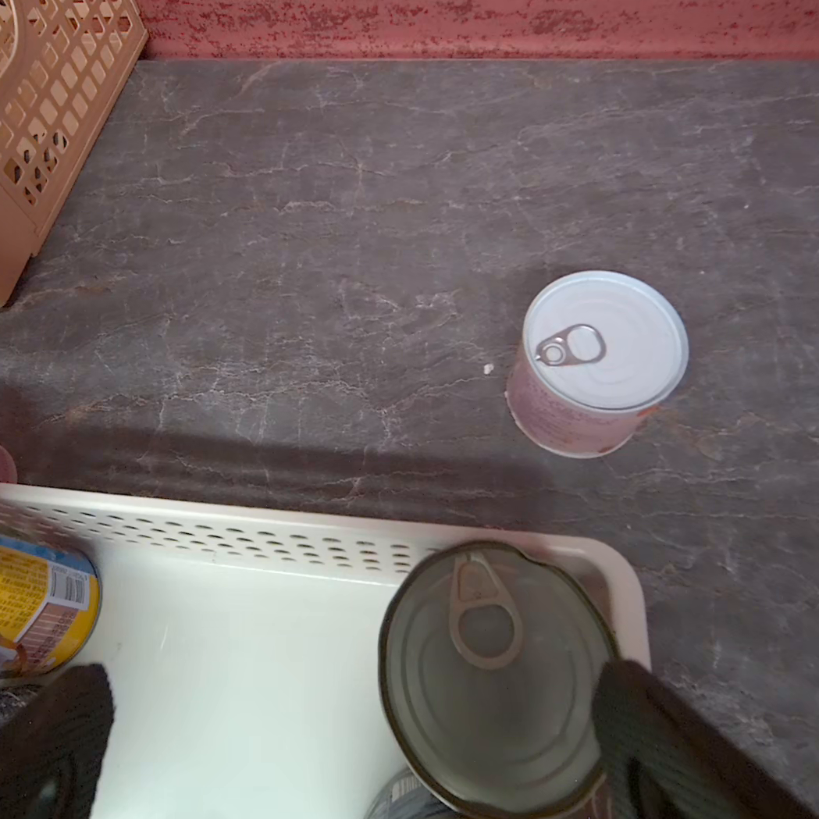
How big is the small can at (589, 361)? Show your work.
True span ~ 7.4 cm
Opposite edges: (529, 306), (647, 414)
Span in pixels = sqrt((647 - 529)**2 + (414 - 306)**2) = 160 px
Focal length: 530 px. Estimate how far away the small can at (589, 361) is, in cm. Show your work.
Depth = focal length * true span / span in pixels = 530 * 7.4 / 160 = 24.5 cm
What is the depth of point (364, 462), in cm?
31.3
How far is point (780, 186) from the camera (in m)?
0.355
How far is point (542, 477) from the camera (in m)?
0.296
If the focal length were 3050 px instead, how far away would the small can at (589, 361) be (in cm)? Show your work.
Depth = focal length * true span / span in pixels = 3050 * 7.4 / 160 = 141.1 cm
